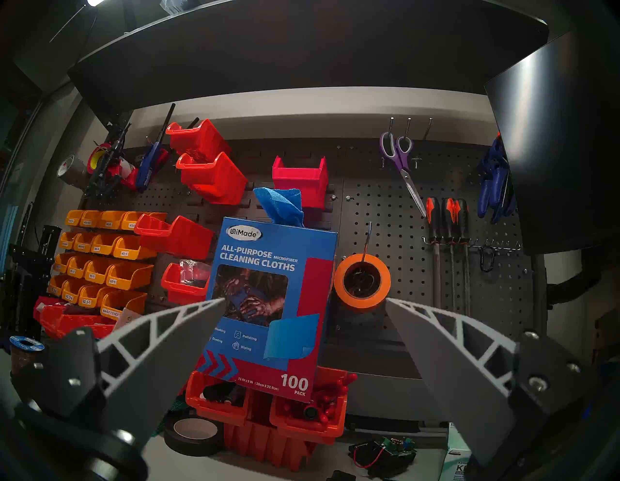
Input: What depth does the camera see the point at (522, 171) at?
Output: The point at (522, 171) lies at roughly 0.330 m from the camera.
Input: What depth does the camera see the point at (119, 233) at?
Output: The point at (119, 233) lies at roughly 0.635 m from the camera.
Input: What depth does the camera see the point at (480, 348) at?
Output: The point at (480, 348) lies at roughly 0.064 m from the camera.
